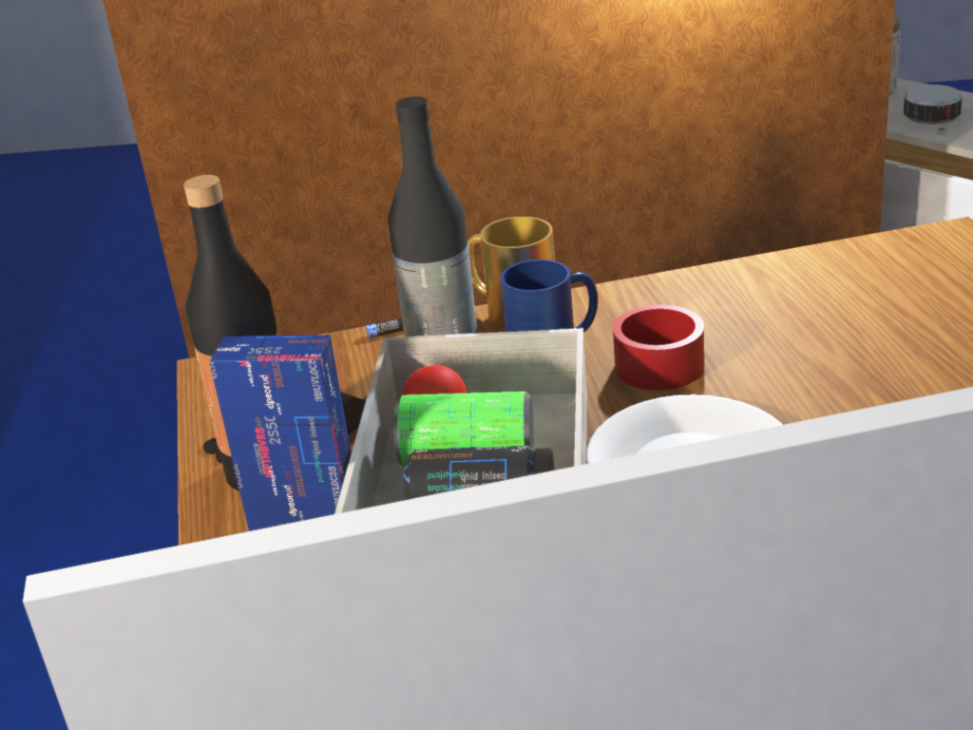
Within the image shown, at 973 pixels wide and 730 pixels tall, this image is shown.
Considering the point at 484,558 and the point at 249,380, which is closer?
the point at 484,558

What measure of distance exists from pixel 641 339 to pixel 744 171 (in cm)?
49.1

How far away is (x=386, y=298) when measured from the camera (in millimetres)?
1767

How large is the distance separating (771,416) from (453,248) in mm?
345

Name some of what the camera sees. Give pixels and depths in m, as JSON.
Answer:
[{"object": "bottle", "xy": [429, 236], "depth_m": 1.275}, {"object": "can", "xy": [462, 421], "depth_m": 1.174}]

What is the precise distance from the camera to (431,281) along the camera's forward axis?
130.0 centimetres

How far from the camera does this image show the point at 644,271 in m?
1.828

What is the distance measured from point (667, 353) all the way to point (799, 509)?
604 mm

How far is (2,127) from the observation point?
186.44 inches

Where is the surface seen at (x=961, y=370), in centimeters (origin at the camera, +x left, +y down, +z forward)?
(-47.2, 0.5, 131.1)

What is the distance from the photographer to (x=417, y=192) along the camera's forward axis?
1.267 meters

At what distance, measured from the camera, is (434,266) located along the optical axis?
4.239 feet

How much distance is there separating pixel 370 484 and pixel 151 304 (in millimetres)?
2578

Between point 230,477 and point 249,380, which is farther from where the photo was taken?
point 230,477

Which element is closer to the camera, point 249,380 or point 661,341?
point 249,380

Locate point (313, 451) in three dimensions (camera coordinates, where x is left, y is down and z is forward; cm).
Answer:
(14.8, 7.3, 112.4)

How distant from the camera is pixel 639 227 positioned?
1.793 metres

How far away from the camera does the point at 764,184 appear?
1800 millimetres
